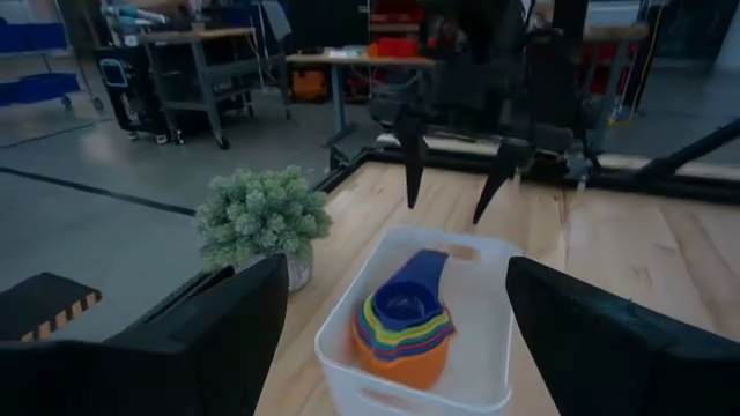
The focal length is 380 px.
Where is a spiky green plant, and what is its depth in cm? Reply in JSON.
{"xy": [263, 217], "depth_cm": 37.2}
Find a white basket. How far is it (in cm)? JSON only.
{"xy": [471, 392], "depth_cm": 30.9}
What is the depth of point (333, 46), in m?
3.60
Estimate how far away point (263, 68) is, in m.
3.62
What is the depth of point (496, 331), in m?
0.37
